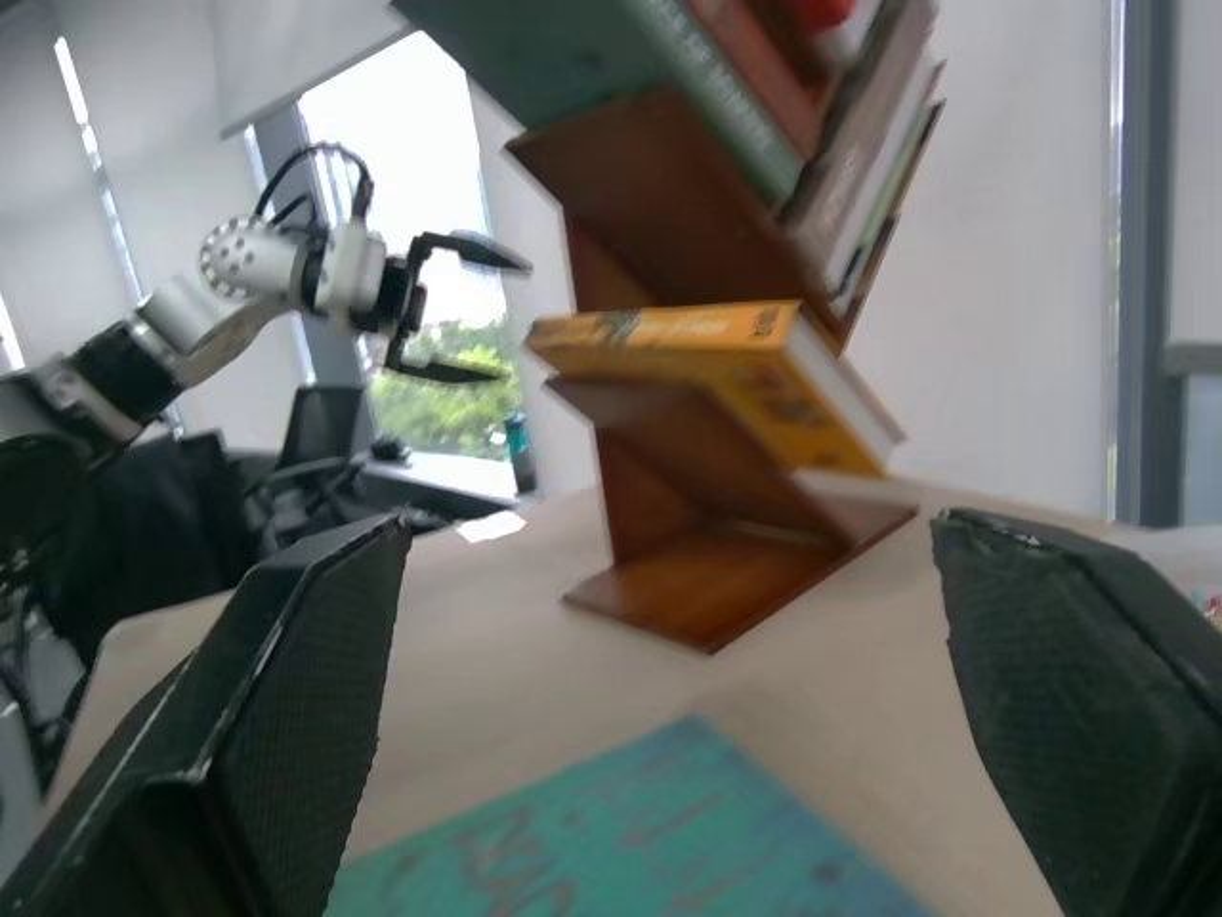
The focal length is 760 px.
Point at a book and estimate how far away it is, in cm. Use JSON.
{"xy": [753, 354], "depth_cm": 40.5}
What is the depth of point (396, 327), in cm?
52.2
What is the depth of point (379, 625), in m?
0.09
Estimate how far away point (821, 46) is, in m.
0.46
